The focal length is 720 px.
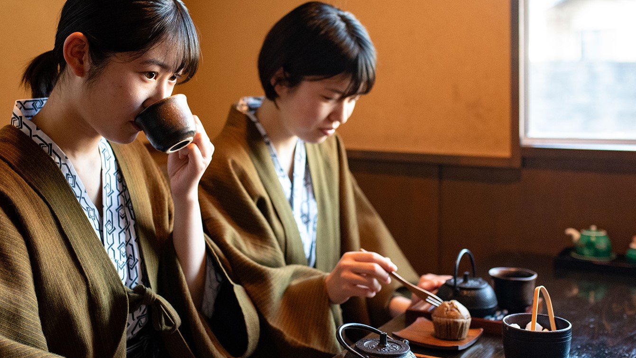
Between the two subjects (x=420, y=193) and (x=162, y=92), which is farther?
(x=420, y=193)

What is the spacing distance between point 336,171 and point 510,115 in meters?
0.74

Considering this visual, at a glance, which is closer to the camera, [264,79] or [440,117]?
[264,79]

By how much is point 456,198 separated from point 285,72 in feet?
3.61

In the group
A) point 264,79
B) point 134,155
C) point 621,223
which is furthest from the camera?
point 621,223

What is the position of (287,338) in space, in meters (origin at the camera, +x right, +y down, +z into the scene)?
(-0.07, 0.38, 1.72)

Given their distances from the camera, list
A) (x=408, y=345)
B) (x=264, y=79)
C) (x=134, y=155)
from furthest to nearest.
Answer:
(x=264, y=79) > (x=134, y=155) > (x=408, y=345)

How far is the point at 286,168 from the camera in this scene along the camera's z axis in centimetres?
219

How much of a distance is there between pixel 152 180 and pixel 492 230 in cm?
149

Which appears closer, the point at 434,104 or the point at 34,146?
the point at 34,146

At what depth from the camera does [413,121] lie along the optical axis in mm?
2858

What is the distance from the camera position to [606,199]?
2.55 metres

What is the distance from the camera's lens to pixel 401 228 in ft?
9.63

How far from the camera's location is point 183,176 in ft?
5.22

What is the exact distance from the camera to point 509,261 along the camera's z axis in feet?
7.81

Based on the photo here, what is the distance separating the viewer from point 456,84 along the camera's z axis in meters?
2.76

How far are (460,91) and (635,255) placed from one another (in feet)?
2.79

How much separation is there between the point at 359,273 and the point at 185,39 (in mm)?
652

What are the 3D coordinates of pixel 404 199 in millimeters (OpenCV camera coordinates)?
(346, 83, 2915)

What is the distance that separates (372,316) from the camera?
212 cm

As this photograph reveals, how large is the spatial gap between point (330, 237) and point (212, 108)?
1242mm

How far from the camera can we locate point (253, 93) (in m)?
3.15

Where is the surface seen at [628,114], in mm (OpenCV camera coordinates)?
(1080, -224, 2593)
